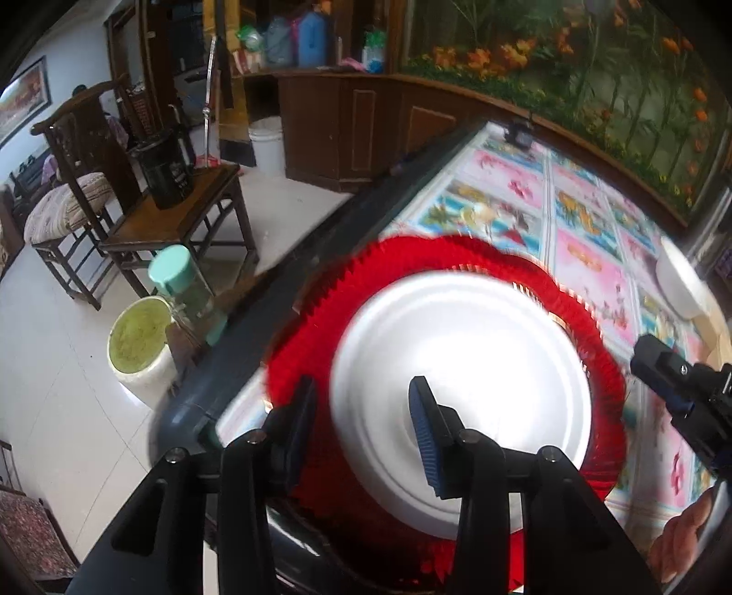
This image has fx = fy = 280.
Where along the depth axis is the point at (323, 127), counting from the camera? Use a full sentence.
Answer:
The estimated depth of the point at (323, 127) from the camera is 49.7 inches.
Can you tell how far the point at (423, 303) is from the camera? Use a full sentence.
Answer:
From the viewpoint of this photo, the point at (423, 303) is 5.7 inches away.
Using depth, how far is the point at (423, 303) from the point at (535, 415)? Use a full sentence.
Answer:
In the real scene, the point at (423, 303) and the point at (535, 415) are separated by 3.5 inches, point to point.
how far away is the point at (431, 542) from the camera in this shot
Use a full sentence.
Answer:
Seen from the camera, the point at (431, 542) lies at a depth of 4.0 inches.
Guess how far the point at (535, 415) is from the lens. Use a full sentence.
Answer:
The z-distance from the camera to the point at (535, 415) is 4.9 inches.
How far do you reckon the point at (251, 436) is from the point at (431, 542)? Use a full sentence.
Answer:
The actual distance between the point at (251, 436) and the point at (431, 542) is close to 4.2 inches.
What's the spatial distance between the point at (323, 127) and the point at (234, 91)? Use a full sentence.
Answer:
The direct distance between the point at (323, 127) and the point at (234, 91) works out to 33.2 inches.
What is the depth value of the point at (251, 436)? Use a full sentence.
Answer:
Looking through the camera, the point at (251, 436) is about 3.0 inches away.
